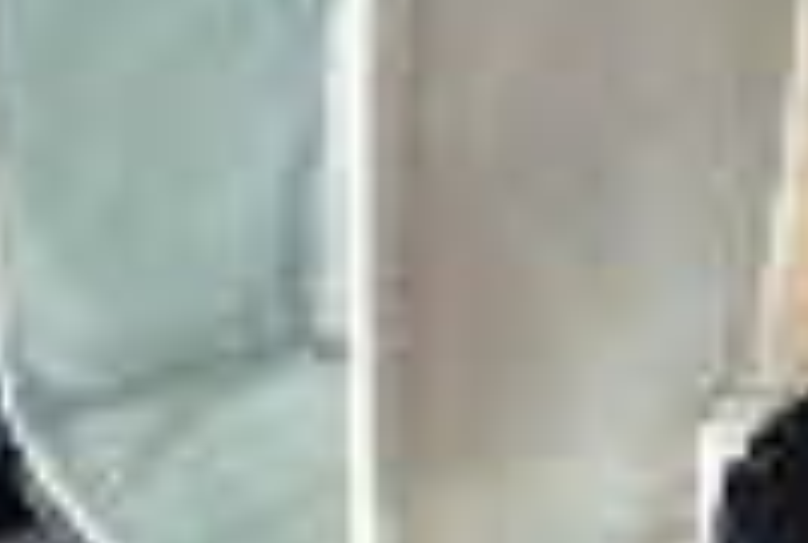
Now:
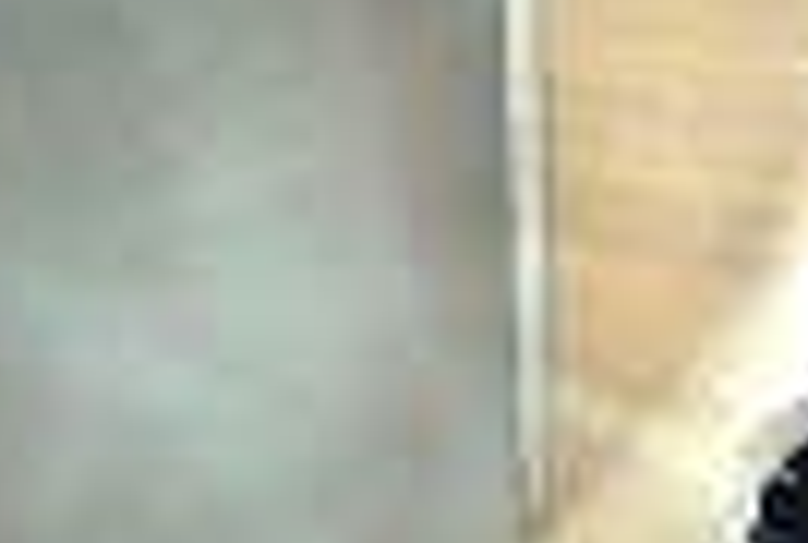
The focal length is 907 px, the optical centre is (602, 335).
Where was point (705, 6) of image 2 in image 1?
out of view
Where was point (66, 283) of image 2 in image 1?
[558, 254]
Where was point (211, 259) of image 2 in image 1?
[626, 252]
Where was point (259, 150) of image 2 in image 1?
[663, 181]
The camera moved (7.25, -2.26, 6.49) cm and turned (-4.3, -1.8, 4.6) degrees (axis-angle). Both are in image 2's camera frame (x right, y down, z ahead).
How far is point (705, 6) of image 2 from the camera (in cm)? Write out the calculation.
Same point in image 1: out of view, so can't triangulate
Depth: about 15.8 cm
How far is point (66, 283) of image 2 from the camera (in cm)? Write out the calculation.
Same point in image 1: (558, 254)
Lens distortion: too large to triangulate
Depth: about 12.0 cm
